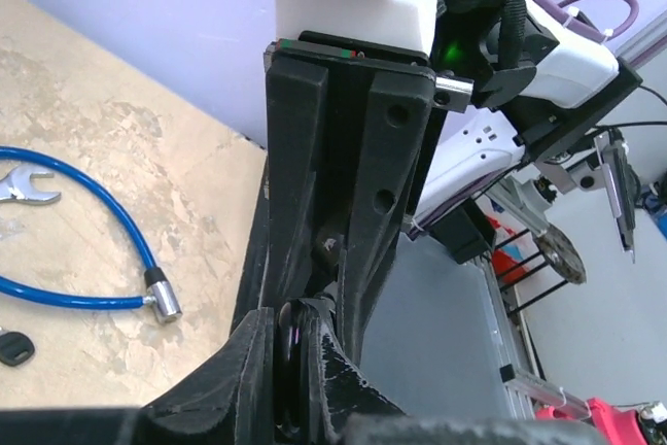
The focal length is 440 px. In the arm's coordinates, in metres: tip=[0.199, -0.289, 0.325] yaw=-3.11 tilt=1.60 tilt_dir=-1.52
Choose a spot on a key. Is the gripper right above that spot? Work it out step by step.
Key: at (12, 345)
Spot straight below the gripper: below the image
Gap right in the image ≈ -0.088 m
Gap up in the image ≈ 0.112 m
Image right, in the arm's axes = (cos(yaw), sin(yaw)) = (cos(-3.11), sin(-3.11)) = (-1.000, -0.032)
Image up, in the arm's axes = (-sin(yaw), cos(yaw)) = (0.032, -1.000)
Move = gap right · image right + gap up · image up = -0.088 · (-1.000, -0.032) + 0.112 · (0.032, -1.000) = (0.092, -0.109) m
Goal = tip + move = (0.199, -0.289) + (0.092, -0.109) = (0.291, -0.398) m
Distance to move = √(0.092² + (-0.109)²) = 0.143 m
Lined up (within 0.02 m)? 0.143 ≥ 0.02, so no
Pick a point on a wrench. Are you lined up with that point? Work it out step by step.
Wrench: at (12, 187)
Spot straight below the gripper: below the image
Gap right in the image ≈ -0.153 m
Gap up in the image ≈ 0.263 m
Image right, in the arm's axes = (cos(yaw), sin(yaw)) = (cos(-3.11), sin(-3.11)) = (-1.000, -0.032)
Image up, in the arm's axes = (-sin(yaw), cos(yaw)) = (0.032, -1.000)
Move = gap right · image right + gap up · image up = -0.153 · (-1.000, -0.032) + 0.263 · (0.032, -1.000) = (0.161, -0.258) m
Goal = tip + move = (0.199, -0.289) + (0.161, -0.258) = (0.360, -0.547) m
Distance to move = √(0.161² + (-0.258)²) = 0.304 m
Lined up (within 0.02 m)? 0.304 ≥ 0.02, so no
